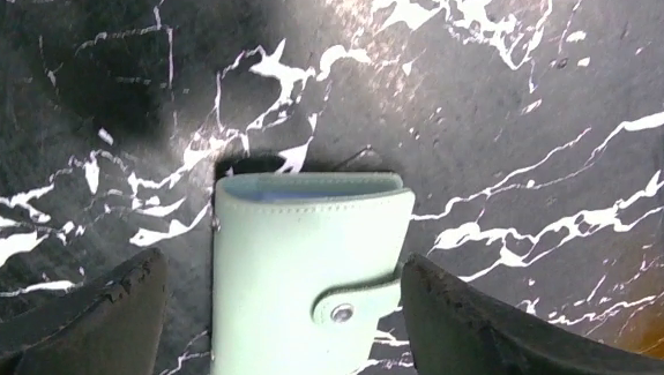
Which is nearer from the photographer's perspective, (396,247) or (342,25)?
(342,25)

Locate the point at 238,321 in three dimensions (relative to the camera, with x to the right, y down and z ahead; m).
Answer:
(-0.039, 0.055, 0.202)

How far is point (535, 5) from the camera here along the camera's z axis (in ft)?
0.598

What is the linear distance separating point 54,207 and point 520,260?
207 millimetres

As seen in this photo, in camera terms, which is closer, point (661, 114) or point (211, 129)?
point (211, 129)

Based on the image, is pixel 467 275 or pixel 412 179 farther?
pixel 467 275

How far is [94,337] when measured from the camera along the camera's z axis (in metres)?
0.091

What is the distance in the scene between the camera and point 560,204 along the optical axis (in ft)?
0.768

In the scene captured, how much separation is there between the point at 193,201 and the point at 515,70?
13.1 cm

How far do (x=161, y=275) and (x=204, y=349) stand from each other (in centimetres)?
10.2

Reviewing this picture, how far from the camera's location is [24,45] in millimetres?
147

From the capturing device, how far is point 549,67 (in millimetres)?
196

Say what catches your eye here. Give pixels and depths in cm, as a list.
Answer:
- card holder (295, 287): 19.5 cm
- marbled bench (502, 57): 19.0 cm

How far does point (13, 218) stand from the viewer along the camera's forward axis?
0.571 feet

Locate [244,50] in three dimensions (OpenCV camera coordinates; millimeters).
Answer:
(-29, -46, 165)

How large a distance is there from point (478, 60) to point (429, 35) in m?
0.023

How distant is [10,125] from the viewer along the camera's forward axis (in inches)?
6.21

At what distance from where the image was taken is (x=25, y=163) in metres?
0.165
